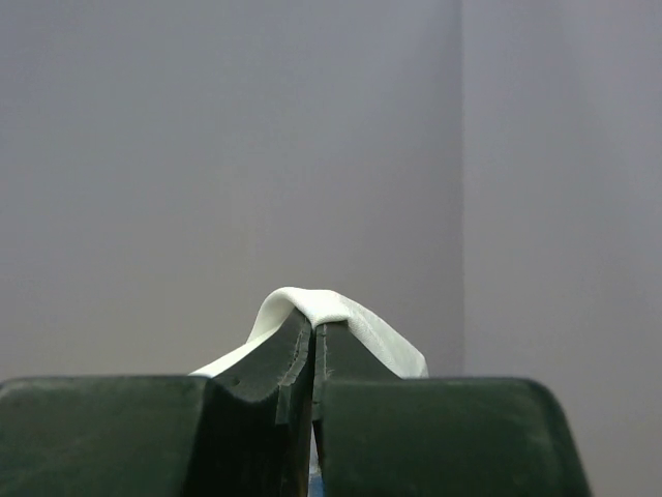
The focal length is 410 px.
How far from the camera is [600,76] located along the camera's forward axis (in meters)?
0.468

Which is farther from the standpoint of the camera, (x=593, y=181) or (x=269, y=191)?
(x=269, y=191)

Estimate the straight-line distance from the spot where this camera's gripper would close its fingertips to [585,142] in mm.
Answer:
484

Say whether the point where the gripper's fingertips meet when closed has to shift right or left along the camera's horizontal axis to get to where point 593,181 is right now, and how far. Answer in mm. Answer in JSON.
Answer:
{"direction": "right", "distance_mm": 316}

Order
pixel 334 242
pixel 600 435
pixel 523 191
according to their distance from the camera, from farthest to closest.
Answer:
1. pixel 334 242
2. pixel 523 191
3. pixel 600 435

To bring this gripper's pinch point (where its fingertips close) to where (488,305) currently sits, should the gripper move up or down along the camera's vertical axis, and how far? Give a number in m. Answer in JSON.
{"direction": "down", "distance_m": 0.068}

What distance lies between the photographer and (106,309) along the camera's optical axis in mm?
663

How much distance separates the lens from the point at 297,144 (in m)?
0.640

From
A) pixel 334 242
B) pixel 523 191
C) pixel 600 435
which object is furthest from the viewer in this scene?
pixel 334 242

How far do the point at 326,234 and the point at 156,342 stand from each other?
1.117ft

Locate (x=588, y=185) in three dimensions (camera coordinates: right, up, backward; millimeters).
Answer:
(308, 79, -489)

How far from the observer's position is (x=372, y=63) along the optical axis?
2.071 feet

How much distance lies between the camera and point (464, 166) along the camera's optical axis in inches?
26.46

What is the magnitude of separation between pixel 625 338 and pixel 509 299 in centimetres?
16.9

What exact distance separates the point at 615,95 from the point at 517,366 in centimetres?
37.8

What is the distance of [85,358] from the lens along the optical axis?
2.231 ft

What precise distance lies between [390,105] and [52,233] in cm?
56.1

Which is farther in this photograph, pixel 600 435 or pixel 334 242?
pixel 334 242

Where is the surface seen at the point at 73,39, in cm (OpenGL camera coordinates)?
(-36.2, 29.6, -56.5)

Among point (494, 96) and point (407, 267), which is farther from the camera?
point (407, 267)

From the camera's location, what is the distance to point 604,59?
464 mm

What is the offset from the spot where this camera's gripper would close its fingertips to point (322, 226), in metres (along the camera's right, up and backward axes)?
(-0.013, 0.061, -0.526)

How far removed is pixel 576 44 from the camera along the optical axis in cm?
48.8

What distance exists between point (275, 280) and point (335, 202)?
0.163 m

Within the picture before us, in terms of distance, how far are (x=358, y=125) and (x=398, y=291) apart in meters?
0.293

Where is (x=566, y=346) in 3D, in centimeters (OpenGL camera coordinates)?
(30.0, -12.2, -52.1)

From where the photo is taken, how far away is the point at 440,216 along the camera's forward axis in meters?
0.708
